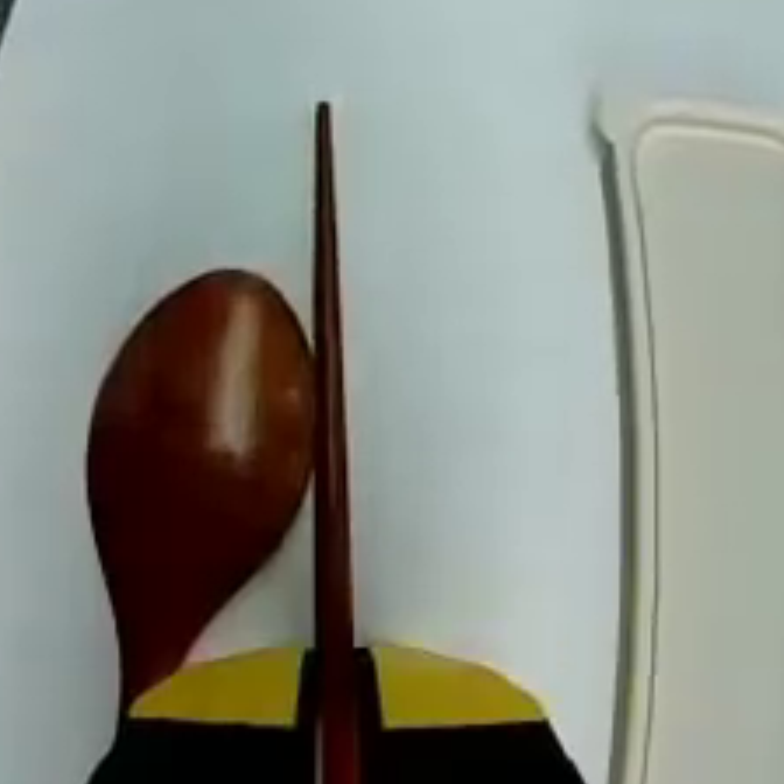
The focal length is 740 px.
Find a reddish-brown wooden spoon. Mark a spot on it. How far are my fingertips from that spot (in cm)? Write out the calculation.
Where the fingertips would meet: at (382, 621), depth ≈ 12.8 cm
Reddish-brown wooden spoon: at (201, 425), depth ≈ 12.4 cm
Ahead = object depth - fingertip depth = 12.4 - 12.8 = -0.4 cm
Right of the fingertips ≈ -3.2 cm
Down from the fingertips ≈ -3.7 cm
Total distance = √(ahead² + right² + down²) = √((-0.4)² + (-3.2)² + (-3.7)²) = 4.9 cm
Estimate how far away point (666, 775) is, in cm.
11.3
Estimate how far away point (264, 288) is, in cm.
13.6
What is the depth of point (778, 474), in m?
0.128
